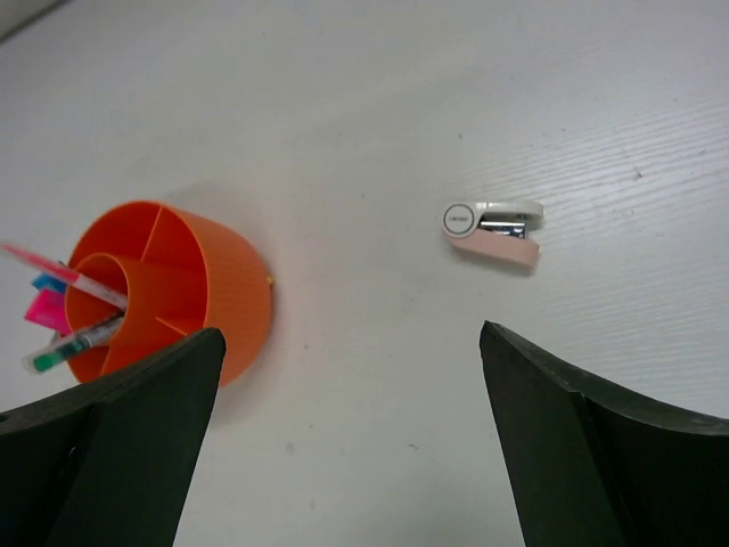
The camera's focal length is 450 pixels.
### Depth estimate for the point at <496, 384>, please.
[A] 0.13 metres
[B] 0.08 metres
A

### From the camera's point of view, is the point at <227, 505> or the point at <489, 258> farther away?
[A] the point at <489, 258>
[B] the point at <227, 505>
B

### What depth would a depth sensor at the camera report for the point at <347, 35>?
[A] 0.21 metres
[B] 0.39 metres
B

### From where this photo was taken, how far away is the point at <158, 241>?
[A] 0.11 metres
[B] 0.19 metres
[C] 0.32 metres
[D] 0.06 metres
C

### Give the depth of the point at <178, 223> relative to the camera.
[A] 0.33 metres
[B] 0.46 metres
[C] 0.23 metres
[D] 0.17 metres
A

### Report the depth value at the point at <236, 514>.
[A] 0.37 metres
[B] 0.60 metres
A

